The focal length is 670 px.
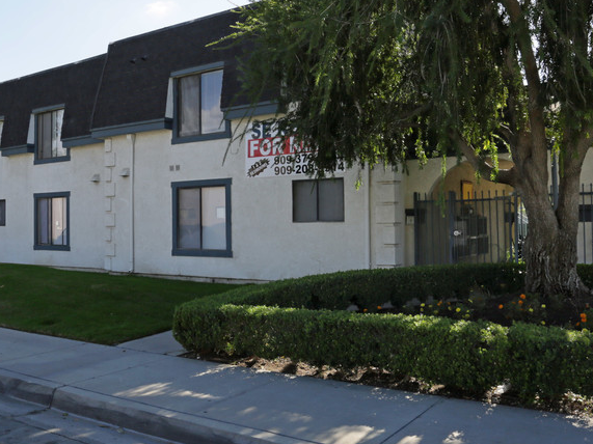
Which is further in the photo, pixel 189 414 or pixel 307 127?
pixel 307 127

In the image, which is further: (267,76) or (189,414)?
(267,76)

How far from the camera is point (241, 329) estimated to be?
8.13 m

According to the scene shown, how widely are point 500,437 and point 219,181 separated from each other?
1151 cm

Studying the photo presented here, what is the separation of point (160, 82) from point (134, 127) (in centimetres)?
138

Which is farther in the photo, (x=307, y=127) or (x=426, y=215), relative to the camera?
(x=426, y=215)

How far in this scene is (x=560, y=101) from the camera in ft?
28.7

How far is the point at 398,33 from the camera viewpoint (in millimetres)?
7727

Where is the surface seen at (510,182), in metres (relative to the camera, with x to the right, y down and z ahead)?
(3.12, -0.62, 10.43)

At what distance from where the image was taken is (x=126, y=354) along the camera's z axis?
344 inches

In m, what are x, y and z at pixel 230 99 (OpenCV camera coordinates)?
(-1.57, -2.87, 15.34)

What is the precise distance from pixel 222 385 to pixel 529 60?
5.14 meters

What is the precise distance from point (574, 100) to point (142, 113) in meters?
11.5

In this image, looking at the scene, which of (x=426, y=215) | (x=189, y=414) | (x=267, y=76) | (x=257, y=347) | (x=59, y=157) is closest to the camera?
(x=189, y=414)

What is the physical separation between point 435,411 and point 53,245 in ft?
55.7

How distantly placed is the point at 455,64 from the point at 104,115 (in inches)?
504

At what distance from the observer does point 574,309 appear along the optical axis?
30.3 feet

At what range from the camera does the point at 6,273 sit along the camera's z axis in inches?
622

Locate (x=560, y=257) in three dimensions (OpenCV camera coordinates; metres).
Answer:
(3.61, 0.47, 9.98)

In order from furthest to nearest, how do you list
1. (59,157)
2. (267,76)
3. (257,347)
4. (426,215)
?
(59,157) → (426,215) → (267,76) → (257,347)

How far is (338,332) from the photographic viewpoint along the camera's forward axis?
7.47 meters

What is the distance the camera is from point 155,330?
410 inches

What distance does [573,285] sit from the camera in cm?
992
